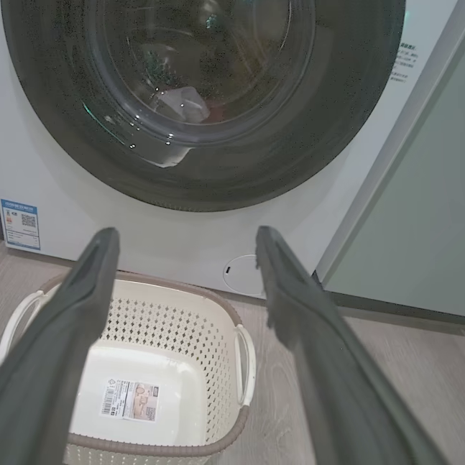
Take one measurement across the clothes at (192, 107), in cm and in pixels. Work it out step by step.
Physical size ≈ 6.7 cm
Endpoints: (171, 89), (205, 118)
Size in the image = √((205 − 171)² + (118 − 89)²) = 45 px
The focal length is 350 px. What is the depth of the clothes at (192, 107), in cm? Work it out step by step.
Distance = focal length × physical size ÷ size in the image = 350 × 6.7 ÷ 45 = 52.1 cm
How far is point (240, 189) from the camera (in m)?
0.54
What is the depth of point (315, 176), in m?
0.55
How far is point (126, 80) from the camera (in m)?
0.53
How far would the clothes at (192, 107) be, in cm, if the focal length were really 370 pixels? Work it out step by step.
Distance = focal length × physical size ÷ size in the image = 370 × 6.7 ÷ 45 = 55.1 cm
